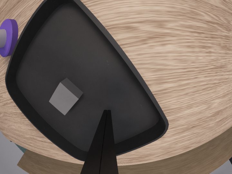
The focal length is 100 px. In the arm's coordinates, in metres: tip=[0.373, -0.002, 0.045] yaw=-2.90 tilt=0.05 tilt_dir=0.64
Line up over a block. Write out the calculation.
Block: pixel (65, 96)
Where the gripper would land: (109, 101)
Gap right in the image ~ -0.065 m
Gap up in the image ~ 0.018 m
Image right, in the arm's axes = (cos(yaw), sin(yaw)) = (cos(-2.90), sin(-2.90)) = (-0.971, -0.239)
Image up, in the arm's axes = (-sin(yaw), cos(yaw)) = (0.239, -0.971)
Move = gap right * image right + gap up * image up = -0.065 * (-0.971, -0.239) + 0.018 * (0.239, -0.971) = (0.067, -0.002) m
Target = tip + move = (0.373, -0.002) + (0.067, -0.002) = (0.440, -0.004) m
Length of the move = sqrt(0.067**2 + (-0.002)**2) = 0.067 m
Lined up before moving (within 0.02 m)? 0.067 >= 0.02, so no
